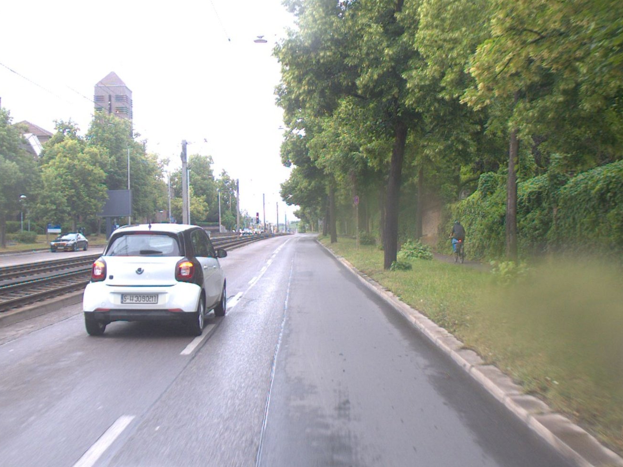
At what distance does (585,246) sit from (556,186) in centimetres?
267

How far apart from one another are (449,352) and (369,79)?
11.2 metres

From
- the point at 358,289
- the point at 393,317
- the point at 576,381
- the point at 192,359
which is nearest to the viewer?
the point at 576,381

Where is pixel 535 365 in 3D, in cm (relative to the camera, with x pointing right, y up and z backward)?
(212, -119, -724)

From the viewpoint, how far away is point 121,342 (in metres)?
10.2

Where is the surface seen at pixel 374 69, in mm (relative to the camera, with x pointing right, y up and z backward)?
(1609, 3982, -19415)

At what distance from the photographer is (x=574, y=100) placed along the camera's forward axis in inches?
592

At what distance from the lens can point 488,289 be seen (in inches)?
581

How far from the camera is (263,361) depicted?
344 inches

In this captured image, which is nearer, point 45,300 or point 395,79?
point 45,300

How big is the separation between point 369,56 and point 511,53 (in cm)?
848

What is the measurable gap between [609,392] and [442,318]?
221 inches

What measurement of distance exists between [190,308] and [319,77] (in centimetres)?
1212

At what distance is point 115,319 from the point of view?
9.79m

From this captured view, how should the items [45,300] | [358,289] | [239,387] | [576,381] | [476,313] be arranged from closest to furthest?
[576,381] → [239,387] → [476,313] → [45,300] → [358,289]

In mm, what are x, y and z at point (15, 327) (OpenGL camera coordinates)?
(-4523, -1361, -11815)

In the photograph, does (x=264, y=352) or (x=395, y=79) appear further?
(x=395, y=79)

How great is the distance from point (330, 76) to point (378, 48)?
2.58 meters

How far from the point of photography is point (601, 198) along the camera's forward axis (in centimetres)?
1870

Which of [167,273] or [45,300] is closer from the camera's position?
[167,273]

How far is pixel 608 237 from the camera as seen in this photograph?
1819 centimetres

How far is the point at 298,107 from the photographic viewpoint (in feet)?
79.2

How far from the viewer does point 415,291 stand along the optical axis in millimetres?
15700
